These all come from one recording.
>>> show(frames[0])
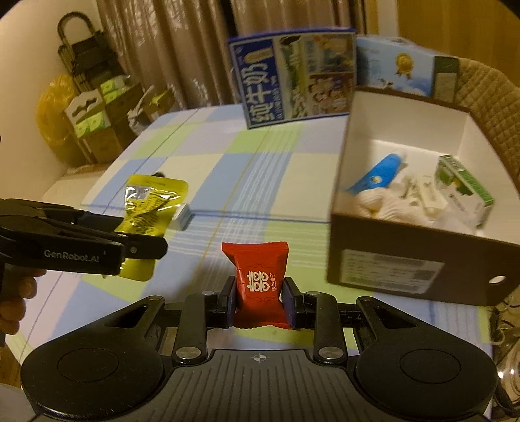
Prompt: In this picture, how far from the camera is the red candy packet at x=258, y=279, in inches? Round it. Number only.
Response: 5

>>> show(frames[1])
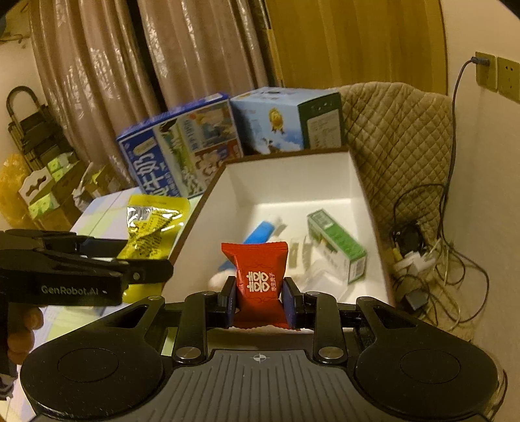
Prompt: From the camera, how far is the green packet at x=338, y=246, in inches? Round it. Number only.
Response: 13

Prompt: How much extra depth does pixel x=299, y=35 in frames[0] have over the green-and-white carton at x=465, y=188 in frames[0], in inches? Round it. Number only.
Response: 5

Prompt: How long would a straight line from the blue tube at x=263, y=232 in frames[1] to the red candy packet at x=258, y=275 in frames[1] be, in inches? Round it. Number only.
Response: 12

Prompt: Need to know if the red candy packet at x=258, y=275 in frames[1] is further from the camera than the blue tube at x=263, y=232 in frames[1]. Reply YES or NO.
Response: NO

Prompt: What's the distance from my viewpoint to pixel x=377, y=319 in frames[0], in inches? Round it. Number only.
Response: 3

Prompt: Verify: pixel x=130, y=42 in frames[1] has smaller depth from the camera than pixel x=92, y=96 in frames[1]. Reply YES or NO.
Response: YES

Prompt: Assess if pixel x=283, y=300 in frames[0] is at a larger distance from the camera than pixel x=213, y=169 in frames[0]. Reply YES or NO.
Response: NO

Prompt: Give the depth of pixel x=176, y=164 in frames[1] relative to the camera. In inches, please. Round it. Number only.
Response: 22

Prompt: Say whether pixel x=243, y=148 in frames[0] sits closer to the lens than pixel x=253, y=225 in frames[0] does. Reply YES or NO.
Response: NO

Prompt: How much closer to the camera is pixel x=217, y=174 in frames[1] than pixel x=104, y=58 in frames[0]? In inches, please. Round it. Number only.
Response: 35

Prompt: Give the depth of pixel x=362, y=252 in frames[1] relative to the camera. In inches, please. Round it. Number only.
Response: 12

